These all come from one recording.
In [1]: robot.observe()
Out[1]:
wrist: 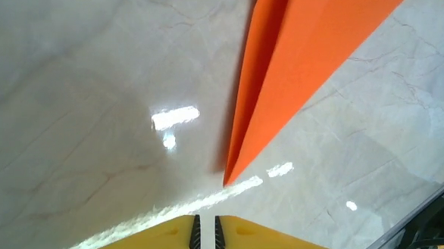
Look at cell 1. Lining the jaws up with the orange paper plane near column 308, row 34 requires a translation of 4 cm right and 5 cm up.
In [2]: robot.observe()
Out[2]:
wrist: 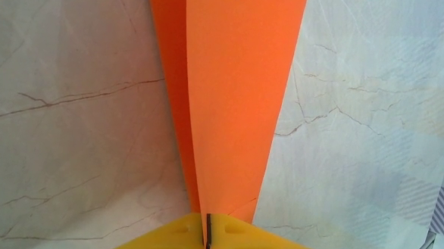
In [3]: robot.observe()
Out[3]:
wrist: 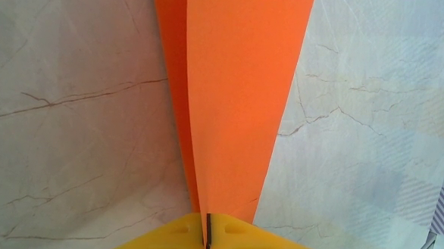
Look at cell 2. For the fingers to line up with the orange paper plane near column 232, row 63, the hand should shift 1 cm right.
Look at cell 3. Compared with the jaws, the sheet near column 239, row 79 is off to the right.
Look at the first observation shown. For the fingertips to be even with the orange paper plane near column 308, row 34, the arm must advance 4 cm.
